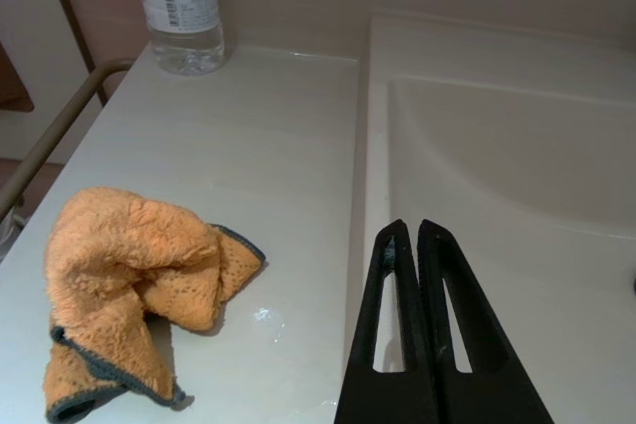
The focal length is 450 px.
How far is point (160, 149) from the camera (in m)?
0.372
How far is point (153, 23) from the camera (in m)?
0.400
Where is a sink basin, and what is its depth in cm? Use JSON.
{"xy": [552, 194], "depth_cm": 43.8}
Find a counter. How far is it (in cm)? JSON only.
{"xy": [241, 140], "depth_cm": 39.3}
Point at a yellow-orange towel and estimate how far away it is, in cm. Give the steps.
Pixel: (137, 278)
Edge pixels: (70, 423), (176, 207)
Apparent size = √((176 - 70)² + (423 - 207)²) = 241 px
Physical size ≈ 12.8 cm
Distance from the camera = focal length × physical size / apparent size = 450 × 12.8 / 241 = 23.9 cm
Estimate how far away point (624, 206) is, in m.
0.443
